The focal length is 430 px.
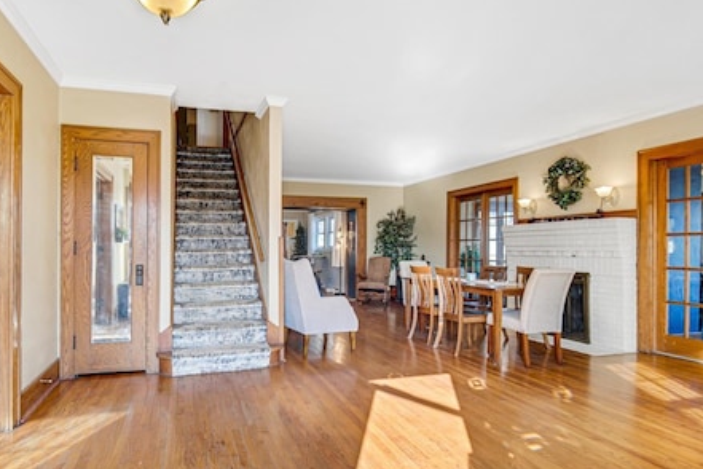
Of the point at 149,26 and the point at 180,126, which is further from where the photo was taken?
the point at 180,126

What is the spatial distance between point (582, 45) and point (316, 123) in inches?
109

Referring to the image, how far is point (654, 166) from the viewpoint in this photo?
5.11 meters

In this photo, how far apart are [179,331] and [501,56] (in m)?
3.51

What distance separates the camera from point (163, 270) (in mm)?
3573

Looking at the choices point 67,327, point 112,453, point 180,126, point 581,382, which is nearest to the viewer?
point 112,453

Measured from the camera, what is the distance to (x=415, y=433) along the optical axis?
258cm

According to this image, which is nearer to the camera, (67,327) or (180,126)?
(67,327)

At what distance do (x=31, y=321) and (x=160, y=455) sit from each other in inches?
56.5

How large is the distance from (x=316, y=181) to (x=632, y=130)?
540 cm

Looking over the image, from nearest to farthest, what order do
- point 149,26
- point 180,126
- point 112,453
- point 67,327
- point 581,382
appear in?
point 112,453 → point 149,26 → point 67,327 → point 581,382 → point 180,126

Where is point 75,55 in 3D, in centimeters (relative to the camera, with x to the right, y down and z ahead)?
(-209, -135, 302)

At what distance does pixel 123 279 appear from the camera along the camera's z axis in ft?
11.3

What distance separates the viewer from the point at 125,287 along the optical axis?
346cm

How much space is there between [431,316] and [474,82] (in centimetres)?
258

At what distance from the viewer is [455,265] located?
818cm

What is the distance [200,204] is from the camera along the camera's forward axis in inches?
207

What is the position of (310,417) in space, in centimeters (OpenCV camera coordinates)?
(-29, 121, 274)

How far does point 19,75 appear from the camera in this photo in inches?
99.7

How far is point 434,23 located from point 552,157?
153 inches

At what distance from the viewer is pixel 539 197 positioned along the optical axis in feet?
20.9

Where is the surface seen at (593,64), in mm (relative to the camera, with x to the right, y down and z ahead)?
(1863, -1324, 3737)

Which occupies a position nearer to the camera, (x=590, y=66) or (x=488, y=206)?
(x=590, y=66)
